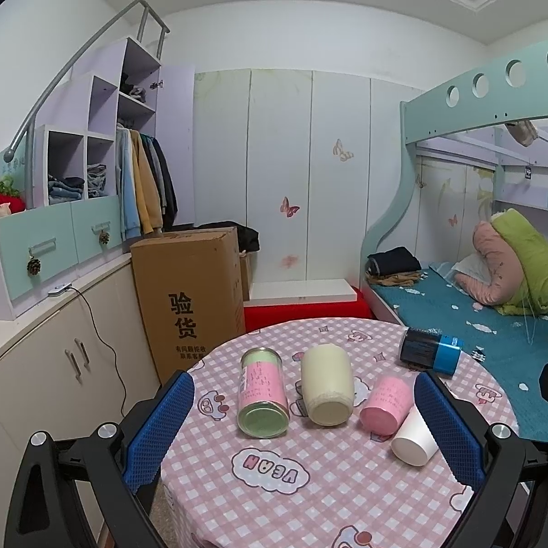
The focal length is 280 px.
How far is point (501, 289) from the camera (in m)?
1.254
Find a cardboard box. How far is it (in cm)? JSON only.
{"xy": [187, 296], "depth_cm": 112.1}
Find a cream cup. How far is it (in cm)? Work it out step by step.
Pixel: (327, 383)
Edges: (300, 386), (354, 383)
Size in pixels = √((354 − 300)² + (386 − 383)²) = 54 px
True size ≈ 7.3 cm
Depth = focal length × true size / size in pixels = 280 × 7.3 / 54 = 37.9 cm
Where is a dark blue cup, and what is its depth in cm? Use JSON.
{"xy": [430, 352], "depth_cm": 44.1}
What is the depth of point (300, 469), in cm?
28.9
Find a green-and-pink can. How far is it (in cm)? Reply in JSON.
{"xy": [261, 398], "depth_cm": 32.2}
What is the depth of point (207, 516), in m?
0.216
